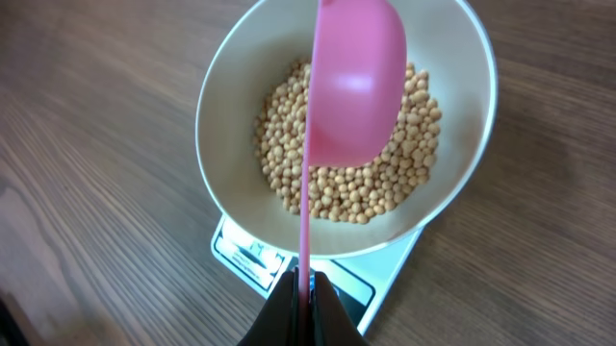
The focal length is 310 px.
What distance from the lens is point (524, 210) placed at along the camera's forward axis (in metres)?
0.209

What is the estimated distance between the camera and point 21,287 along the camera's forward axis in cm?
40.7

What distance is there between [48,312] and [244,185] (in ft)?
1.177

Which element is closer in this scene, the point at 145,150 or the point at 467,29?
the point at 467,29

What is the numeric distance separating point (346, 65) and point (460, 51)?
0.319ft

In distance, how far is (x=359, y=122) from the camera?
0.335 feet

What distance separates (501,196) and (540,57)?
0.105 meters

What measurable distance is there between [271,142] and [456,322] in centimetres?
17.8

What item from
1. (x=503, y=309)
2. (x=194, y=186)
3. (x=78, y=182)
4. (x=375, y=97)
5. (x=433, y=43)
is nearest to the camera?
(x=375, y=97)

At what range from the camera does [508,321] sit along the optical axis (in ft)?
0.661

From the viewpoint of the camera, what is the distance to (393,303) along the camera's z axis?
0.755ft

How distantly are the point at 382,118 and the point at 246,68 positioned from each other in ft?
0.470

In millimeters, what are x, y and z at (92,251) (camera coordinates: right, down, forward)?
(-251, 94, 366)

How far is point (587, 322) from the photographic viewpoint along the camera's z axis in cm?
18.7

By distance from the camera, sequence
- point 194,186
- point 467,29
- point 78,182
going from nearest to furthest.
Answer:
point 467,29
point 194,186
point 78,182

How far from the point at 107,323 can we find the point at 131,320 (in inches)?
1.45

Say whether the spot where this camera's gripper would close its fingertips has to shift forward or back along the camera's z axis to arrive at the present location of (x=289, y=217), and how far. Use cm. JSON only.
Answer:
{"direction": "forward", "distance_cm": 11.3}

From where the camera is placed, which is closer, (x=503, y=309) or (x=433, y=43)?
(x=433, y=43)

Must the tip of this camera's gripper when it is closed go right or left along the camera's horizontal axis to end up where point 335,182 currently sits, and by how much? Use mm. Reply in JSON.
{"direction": "right", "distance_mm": 20}

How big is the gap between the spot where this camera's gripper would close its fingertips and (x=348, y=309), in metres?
0.147

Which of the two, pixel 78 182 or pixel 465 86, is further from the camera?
pixel 78 182

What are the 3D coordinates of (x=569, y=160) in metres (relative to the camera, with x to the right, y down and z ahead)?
(0.175, -0.008, 0.205)

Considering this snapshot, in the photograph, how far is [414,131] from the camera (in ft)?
0.655

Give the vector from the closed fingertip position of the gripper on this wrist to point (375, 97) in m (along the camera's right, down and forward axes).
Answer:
(0.023, -0.059, 0.004)

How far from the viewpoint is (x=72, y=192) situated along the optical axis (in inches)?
15.83

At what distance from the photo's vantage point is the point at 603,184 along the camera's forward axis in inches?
7.70

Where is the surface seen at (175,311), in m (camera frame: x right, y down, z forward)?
(-0.127, 0.137, 0.305)
